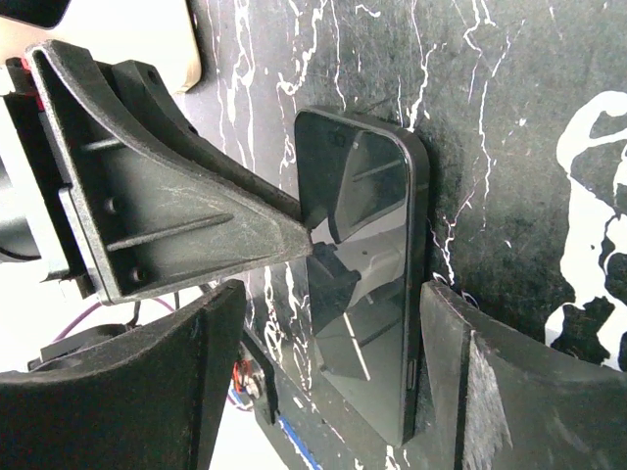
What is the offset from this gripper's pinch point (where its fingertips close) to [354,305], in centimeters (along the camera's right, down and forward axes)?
(1.2, 1.1, 3.3)

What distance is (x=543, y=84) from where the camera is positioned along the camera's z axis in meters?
0.10

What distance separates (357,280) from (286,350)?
0.14 m

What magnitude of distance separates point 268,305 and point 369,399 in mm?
127

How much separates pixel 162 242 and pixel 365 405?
11.9 cm

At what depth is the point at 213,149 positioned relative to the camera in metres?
0.21

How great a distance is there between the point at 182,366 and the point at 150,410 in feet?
0.05

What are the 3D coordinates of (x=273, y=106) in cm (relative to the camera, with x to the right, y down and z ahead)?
(-1.9, -6.4, 21.6)

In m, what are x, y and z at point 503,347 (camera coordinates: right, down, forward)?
(0.038, 0.022, 0.081)

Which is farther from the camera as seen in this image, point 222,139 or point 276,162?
point 222,139

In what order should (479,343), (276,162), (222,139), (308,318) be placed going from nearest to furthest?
1. (479,343)
2. (276,162)
3. (308,318)
4. (222,139)

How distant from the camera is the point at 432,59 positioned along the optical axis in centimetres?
12.2

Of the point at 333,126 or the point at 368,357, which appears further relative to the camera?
the point at 368,357

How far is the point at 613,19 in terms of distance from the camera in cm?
7.9

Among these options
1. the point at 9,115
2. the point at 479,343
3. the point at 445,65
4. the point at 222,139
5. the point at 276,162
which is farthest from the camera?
the point at 222,139

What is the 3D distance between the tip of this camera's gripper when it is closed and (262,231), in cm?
4.3

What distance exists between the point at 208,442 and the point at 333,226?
0.09m

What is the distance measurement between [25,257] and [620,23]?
229mm

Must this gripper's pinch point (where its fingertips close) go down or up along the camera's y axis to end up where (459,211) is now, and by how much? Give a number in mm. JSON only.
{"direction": "up", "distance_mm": 27}

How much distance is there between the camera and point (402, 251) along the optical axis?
143 millimetres

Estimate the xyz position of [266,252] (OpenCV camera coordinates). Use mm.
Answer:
(-19, 7, 178)

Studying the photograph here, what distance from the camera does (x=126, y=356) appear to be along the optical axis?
0.08 meters

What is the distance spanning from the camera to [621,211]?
0.09 metres

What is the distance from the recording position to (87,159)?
0.17 meters

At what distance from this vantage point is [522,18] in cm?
9.5

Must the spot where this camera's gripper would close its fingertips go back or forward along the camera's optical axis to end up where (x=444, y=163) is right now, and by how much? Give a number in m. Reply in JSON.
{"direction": "back", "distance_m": 0.021}

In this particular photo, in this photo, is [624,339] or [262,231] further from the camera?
[262,231]
